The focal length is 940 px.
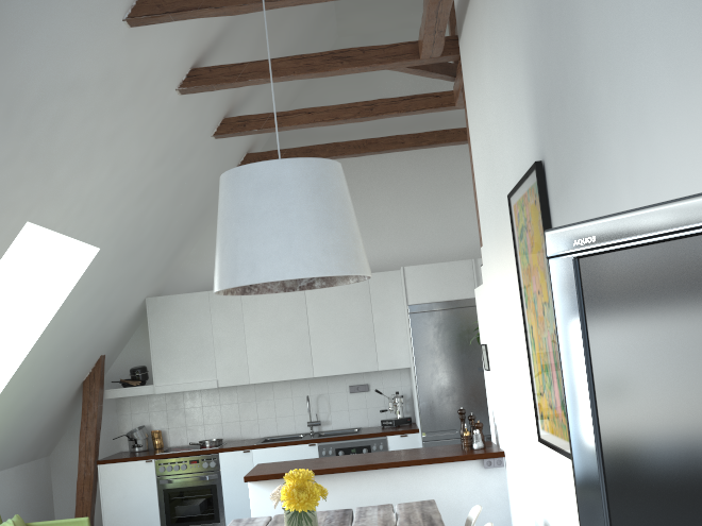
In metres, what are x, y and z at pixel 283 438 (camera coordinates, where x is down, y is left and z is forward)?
(1.69, 0.65, 9.03)

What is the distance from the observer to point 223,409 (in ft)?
29.9

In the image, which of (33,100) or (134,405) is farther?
(134,405)

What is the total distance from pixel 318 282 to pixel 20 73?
1.68 metres

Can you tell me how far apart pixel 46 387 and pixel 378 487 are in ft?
10.4

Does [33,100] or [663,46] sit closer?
[663,46]

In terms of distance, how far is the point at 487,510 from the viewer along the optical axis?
19.7ft

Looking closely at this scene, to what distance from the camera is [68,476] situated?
9.11 metres

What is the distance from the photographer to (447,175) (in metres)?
9.28

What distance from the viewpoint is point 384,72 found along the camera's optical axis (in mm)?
9396

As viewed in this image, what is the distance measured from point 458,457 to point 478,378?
93.4 inches

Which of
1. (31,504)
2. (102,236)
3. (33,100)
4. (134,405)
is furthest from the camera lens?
(134,405)

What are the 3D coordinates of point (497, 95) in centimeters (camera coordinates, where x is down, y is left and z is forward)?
(-84, -73, 479)

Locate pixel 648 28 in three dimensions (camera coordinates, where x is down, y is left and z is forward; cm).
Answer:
(-57, -72, 233)

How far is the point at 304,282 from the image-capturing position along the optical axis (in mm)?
4455

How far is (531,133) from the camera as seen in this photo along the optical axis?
3981mm

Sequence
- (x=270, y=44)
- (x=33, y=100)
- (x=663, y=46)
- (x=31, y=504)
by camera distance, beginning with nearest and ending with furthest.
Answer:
1. (x=663, y=46)
2. (x=33, y=100)
3. (x=270, y=44)
4. (x=31, y=504)

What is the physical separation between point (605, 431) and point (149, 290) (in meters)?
8.14

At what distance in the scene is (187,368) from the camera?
8.71 metres

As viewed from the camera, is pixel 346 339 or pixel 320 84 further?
pixel 320 84

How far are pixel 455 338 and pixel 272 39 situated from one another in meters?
3.00

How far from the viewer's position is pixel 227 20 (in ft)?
20.9

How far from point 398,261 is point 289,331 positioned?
131cm
